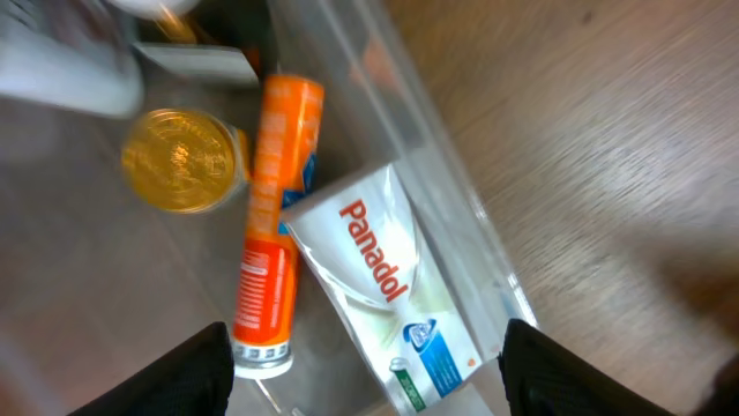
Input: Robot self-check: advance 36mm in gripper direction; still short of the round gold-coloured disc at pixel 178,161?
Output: Yes
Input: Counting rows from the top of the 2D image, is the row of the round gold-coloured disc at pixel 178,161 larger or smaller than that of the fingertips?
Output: Smaller
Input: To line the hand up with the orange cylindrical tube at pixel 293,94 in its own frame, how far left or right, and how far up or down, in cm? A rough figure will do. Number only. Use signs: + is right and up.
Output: (-3, 4)
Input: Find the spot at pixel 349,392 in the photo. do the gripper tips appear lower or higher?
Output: Higher
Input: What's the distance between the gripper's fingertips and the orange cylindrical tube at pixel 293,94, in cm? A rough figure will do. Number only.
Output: 12
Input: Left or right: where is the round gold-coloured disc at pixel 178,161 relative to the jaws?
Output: left
